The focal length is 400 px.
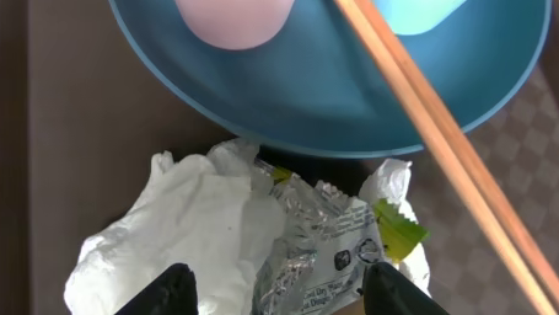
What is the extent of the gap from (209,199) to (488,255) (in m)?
0.14

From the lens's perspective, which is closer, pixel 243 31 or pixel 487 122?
pixel 243 31

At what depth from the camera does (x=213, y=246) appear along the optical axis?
0.472 feet

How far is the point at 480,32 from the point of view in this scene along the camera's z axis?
0.638 ft

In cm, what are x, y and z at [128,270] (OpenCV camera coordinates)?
(-5.4, 4.0, 14.4)

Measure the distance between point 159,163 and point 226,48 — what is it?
0.07m

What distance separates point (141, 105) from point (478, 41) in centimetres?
16.9

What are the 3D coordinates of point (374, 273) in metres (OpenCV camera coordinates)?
(0.020, 0.025, 0.087)

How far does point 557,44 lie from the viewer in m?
0.22

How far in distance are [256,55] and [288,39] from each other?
0.79 inches

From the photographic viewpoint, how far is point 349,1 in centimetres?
18.3

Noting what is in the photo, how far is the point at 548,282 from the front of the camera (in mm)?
118

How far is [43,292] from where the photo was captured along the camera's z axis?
0.17 metres

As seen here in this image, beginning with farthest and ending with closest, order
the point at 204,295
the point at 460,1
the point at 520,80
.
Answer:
the point at 460,1
the point at 520,80
the point at 204,295

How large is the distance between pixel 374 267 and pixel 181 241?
81 mm

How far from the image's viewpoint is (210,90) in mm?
187

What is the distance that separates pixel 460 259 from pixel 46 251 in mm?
187

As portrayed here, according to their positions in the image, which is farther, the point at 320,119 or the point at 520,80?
the point at 320,119

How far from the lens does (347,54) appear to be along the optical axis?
211 millimetres

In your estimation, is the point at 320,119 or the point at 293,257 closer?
the point at 293,257

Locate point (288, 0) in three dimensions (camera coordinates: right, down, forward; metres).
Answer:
(0.004, -0.069, 0.174)

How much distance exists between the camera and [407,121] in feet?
0.63

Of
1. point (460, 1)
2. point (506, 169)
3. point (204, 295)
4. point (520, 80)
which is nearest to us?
point (204, 295)
